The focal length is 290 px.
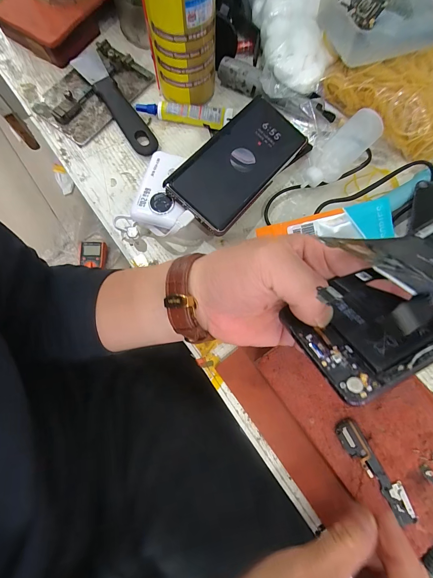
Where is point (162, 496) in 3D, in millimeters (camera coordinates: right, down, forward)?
(-61, 233, 326)

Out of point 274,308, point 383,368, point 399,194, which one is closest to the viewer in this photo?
point 383,368

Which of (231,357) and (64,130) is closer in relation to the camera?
(231,357)

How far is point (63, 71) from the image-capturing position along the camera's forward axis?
366 millimetres

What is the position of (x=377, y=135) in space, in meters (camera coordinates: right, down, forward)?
(0.165, -0.156, 0.296)

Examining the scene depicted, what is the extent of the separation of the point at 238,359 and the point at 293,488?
0.118 metres

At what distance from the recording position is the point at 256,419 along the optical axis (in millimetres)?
261

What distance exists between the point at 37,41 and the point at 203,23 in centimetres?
23.3

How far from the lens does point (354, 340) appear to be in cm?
16.5

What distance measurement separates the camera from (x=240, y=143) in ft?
0.969

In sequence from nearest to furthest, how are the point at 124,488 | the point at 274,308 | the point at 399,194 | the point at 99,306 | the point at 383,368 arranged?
1. the point at 383,368
2. the point at 274,308
3. the point at 99,306
4. the point at 399,194
5. the point at 124,488

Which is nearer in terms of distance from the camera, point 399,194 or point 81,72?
point 399,194

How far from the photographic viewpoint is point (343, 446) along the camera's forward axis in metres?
0.228

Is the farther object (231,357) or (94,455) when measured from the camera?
(94,455)

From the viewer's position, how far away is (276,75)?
1.046 ft

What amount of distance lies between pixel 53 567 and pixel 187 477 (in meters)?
0.148

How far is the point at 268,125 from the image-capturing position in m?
0.308

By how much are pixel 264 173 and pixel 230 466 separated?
328 mm

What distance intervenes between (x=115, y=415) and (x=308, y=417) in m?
0.252

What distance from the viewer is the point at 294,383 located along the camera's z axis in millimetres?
242

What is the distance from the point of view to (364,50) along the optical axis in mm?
271

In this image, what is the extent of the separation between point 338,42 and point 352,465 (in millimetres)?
390

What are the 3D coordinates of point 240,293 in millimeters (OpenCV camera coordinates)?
(14, 3, 170)
